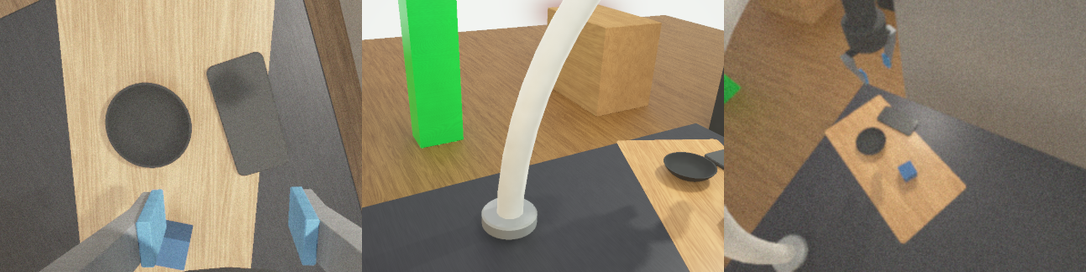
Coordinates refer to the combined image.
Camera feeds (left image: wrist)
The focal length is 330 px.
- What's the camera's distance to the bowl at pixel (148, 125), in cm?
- Its depth is about 42 centimetres.
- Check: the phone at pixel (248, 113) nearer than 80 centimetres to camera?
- yes
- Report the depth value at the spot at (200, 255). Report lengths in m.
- About 0.46 metres from the camera.
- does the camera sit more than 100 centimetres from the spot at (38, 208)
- no
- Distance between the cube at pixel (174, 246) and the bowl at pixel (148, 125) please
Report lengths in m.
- About 0.16 metres apart.
